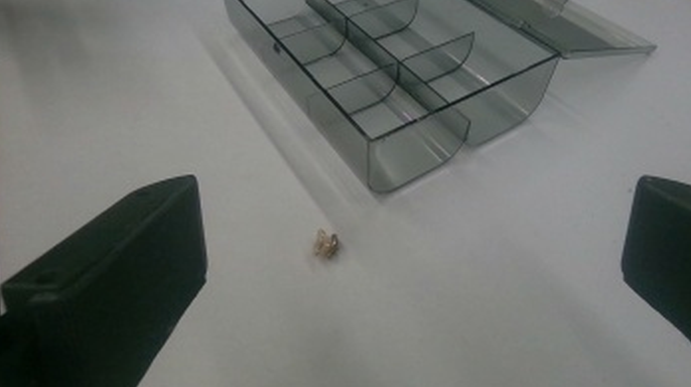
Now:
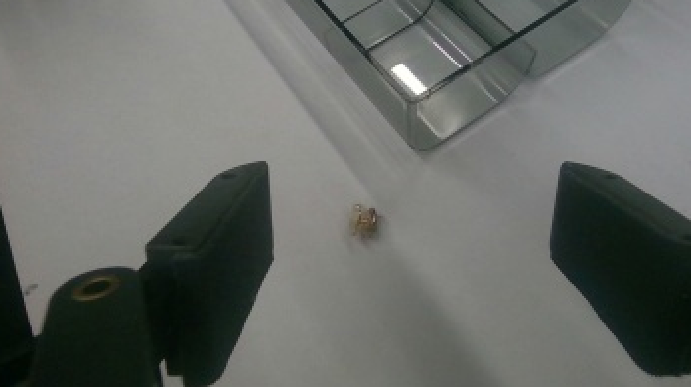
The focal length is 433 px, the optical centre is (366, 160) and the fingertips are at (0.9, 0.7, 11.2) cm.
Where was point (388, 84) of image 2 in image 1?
[352, 126]
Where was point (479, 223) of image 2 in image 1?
[424, 253]
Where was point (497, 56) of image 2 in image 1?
[436, 118]
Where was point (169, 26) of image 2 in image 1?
[175, 91]
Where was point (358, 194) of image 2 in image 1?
[321, 224]
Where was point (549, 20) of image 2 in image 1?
[473, 97]
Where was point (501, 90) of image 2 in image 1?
[444, 151]
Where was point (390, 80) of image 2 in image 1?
[354, 124]
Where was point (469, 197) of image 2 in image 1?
[416, 232]
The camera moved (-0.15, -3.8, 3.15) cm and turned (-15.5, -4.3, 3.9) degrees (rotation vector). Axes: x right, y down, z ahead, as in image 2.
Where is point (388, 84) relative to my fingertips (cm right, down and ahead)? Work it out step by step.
Same point in image 1: (352, 126)
Lens distortion: small
Corrected for the turn = (352, 126) rotated by (15.5, 4.3, -3.9) degrees = (378, 2)
Parallax in y = 2 - 84 = -82 px
Pixels from centre = 2 - 160 = -158 px
Depth = (focal length × move down - pixels from centre × move ahead) / parallax = (433 × (-3.8) - (-158) × 3.15) / (-82) = (-1645.4 - (-497.7)) / (-82) = -1147.7 / (-82) = 14.0 cm
Right of the camera = (x - centre x) × depth / focal length = (388 - 366) × 14.0 / 433 = 0.7 cm
Down from the camera = (y - centre y) × depth / focal length = (84 - 160) × 14.0 / 433 = -2.5 cm
From the fingertips = (right, down, depth) - fingertips = (0.7, -2.5, 14.0) - (0.9, 0.7, 11.2) = (-0.2, -3.2, 2.8) cm
If I closed now, would that point be between the fingertips? no
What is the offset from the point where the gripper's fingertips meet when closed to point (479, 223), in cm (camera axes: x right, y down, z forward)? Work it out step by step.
Same point in image 1: (424, 253)
Lens distortion: small
Corrected for the turn = (424, 253) rotated by (15.5, 4.3, -3.9) degrees = (458, 130)
Parallax in y = 130 - 223 = -93 px
Pixels from centre = 130 - 160 = -30 px
Depth = (focal length × move down - pixels from centre × move ahead) / parallax = (433 × (-3.8) - (-30) × 3.15) / (-93) = (-1645.4 - (-94.5)) / (-93) = -1550.9 / (-93) = 16.7 cm
Right of the camera = (x - centre x) × depth / focal length = (479 - 366) × 16.7 / 433 = 4.4 cm
Down from the camera = (y - centre y) × depth / focal length = (223 - 160) × 16.7 / 433 = 2.4 cm
From the fingertips = (right, down, depth) - fingertips = (4.4, 2.4, 16.7) - (0.9, 0.7, 11.2) = (3.5, 1.7, 5.5) cm
If I closed now, would that point be between the fingertips? no
